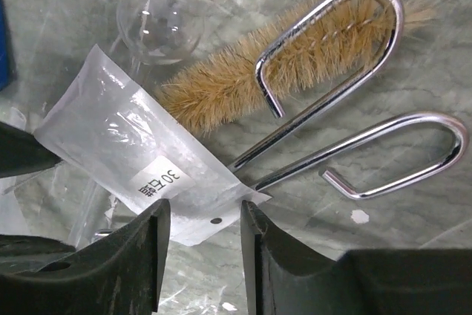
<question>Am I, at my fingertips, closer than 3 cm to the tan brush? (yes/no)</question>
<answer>no</answer>
